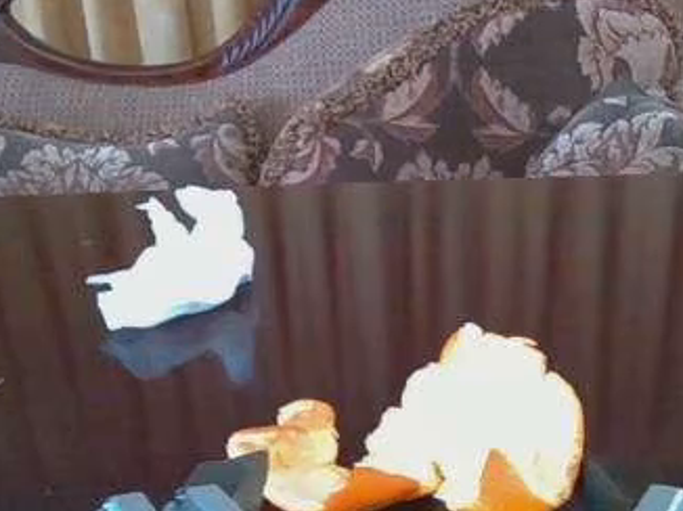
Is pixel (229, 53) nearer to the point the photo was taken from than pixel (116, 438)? no
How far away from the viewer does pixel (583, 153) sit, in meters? 1.04
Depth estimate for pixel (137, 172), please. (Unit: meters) 1.49
